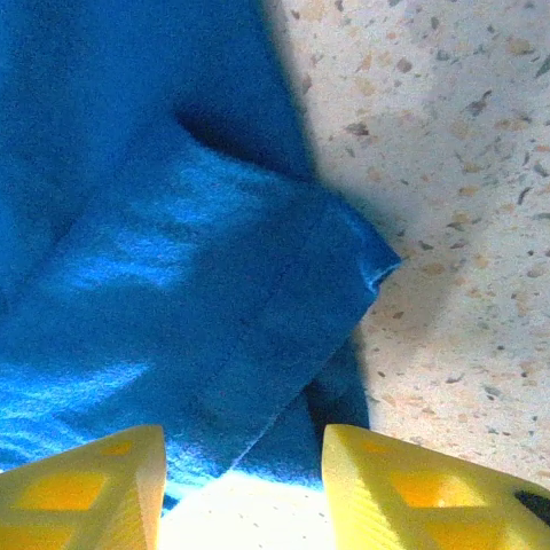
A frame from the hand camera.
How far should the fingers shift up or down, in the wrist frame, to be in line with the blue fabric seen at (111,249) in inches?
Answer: In end-effector coordinates, the vertical delta from the gripper's pointing axis to the blue fabric is 1.3 inches up.
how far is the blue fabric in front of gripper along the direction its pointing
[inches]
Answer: Depth-wise, along the approach, the blue fabric lies in front of the fingers by 1.1 inches.
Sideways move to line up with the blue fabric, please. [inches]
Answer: Seen from the wrist camera, the blue fabric is offset from the fingertips by 1.2 inches left.
